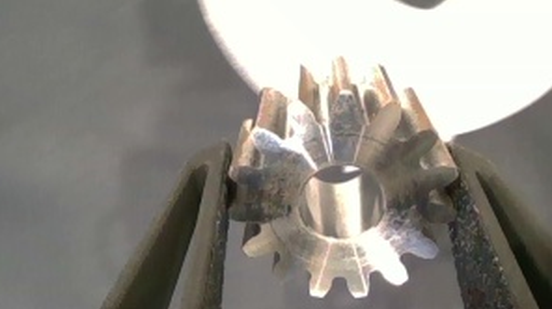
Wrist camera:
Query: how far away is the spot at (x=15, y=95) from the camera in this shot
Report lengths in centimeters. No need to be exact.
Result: 21 centimetres.
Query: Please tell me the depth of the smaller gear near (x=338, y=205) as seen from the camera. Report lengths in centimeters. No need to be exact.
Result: 11 centimetres.
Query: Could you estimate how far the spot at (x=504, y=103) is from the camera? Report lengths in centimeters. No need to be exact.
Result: 22 centimetres.
